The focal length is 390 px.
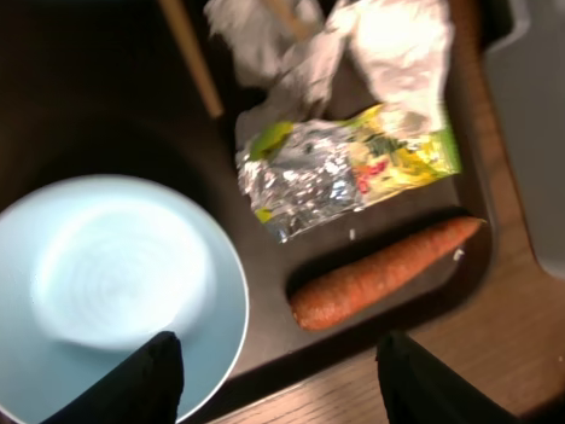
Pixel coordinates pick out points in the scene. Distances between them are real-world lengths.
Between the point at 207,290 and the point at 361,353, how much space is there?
0.101 m

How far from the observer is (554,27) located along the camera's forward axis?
20.5cm

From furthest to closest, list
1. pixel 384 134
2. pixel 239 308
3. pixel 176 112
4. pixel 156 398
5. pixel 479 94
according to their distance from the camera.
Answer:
pixel 479 94 > pixel 384 134 > pixel 176 112 > pixel 239 308 > pixel 156 398

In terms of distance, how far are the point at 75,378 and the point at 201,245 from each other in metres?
0.091

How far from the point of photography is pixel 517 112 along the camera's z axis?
0.245 meters

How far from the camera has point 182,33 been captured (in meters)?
0.150

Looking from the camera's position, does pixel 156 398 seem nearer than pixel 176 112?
Yes

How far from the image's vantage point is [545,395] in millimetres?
291

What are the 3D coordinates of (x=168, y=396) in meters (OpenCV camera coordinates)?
(-0.026, 0.042, 0.088)

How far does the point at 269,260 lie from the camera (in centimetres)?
23.1

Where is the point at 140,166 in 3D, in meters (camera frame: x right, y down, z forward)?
(-0.076, -0.025, 0.210)

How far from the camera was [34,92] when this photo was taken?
0.195 meters

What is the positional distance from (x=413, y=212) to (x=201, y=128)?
0.459ft

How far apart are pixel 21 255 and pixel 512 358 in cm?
31.7

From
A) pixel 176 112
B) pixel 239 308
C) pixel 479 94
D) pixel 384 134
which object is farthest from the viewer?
pixel 479 94

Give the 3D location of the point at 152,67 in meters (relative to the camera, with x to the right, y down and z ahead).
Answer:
(-0.069, -0.077, 0.207)

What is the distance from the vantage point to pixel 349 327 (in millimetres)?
245

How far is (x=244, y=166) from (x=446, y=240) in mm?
129

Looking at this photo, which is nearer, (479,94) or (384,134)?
(384,134)

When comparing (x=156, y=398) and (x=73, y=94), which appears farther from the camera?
(x=73, y=94)

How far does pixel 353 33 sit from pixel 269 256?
0.427ft

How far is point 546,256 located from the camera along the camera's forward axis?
269mm

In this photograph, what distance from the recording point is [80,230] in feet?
0.664
